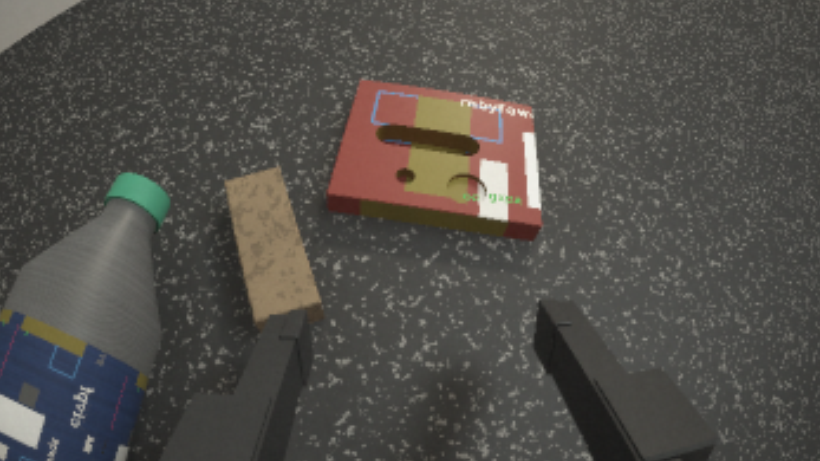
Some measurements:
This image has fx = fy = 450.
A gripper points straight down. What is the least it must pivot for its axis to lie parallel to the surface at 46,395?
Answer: Around 59 degrees
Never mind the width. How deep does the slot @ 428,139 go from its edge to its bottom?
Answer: Around 1.3 centimeters
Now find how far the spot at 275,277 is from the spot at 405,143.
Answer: Around 11.6 centimeters
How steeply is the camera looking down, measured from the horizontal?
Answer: Around 57 degrees
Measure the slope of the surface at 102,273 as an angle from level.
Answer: Around 45 degrees
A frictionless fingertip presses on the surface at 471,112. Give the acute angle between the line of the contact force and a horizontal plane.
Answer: Around 90 degrees
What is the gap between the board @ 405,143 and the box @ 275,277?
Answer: Around 1.9 centimeters
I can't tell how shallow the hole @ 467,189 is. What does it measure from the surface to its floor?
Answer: Around 0.3 centimeters
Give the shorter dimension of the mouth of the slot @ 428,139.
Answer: Around 1.6 centimeters
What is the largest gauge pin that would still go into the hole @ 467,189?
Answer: Around 2.1 centimeters
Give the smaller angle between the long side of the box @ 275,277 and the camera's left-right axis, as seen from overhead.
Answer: Around 68 degrees
